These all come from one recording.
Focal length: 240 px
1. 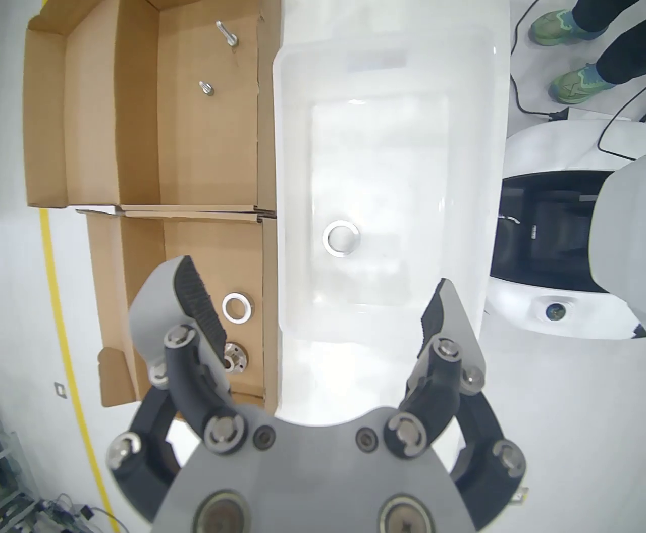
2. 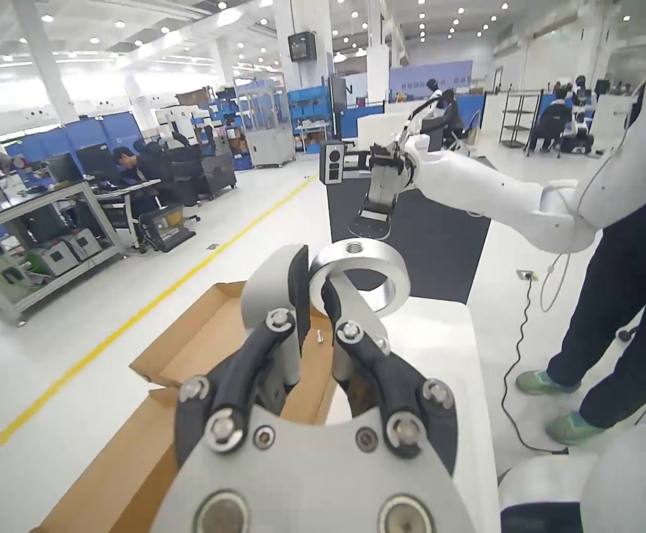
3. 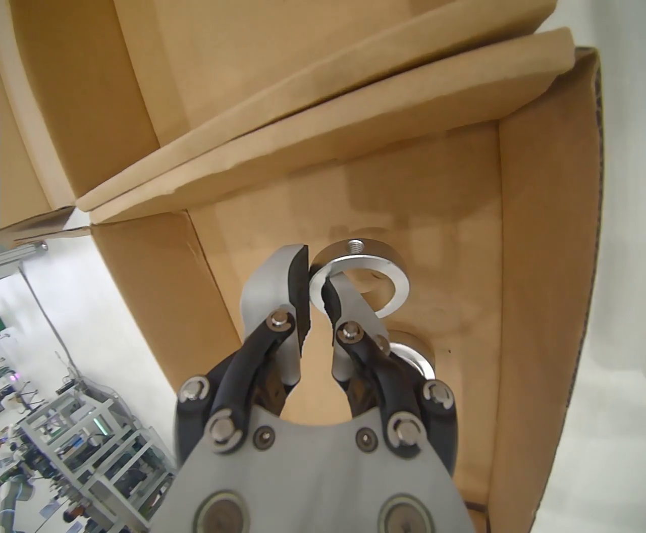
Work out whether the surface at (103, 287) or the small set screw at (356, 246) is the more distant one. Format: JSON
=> {"value": "surface at (103, 287)"}
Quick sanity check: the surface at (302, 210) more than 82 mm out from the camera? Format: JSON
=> {"value": true}
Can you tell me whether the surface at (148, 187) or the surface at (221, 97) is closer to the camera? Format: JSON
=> {"value": "surface at (148, 187)"}
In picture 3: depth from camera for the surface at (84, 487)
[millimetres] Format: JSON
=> {"value_mm": 2288}
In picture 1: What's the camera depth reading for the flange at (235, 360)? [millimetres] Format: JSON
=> {"value_mm": 388}
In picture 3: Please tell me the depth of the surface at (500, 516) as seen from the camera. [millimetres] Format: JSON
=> {"value_mm": 141}
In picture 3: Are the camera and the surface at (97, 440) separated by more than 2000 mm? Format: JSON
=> {"value": true}
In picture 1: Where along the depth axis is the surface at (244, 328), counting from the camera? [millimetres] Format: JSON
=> {"value_mm": 390}
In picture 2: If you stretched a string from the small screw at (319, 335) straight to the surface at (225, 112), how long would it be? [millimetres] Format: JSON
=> {"value_mm": 6659}
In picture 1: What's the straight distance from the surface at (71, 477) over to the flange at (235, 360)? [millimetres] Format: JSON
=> {"value_mm": 3104}
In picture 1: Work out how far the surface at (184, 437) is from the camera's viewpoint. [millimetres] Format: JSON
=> {"value_mm": 472}
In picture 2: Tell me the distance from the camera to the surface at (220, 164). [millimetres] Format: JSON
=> {"value_mm": 4192}
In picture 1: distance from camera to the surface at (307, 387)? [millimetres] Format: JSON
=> {"value_mm": 389}
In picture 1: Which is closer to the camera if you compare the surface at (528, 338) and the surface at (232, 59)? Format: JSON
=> {"value": "surface at (232, 59)"}
